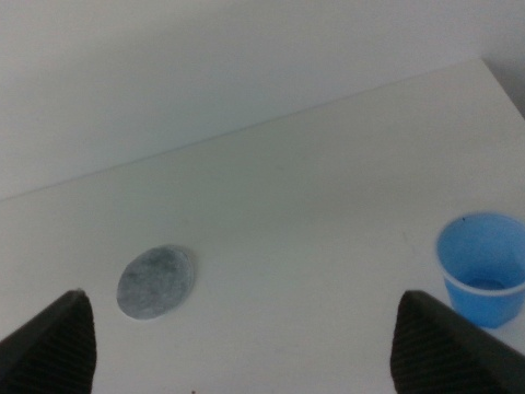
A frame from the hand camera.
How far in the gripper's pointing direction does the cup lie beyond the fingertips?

The cup is 0.250 m ahead.

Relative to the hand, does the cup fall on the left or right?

Hmm, right.

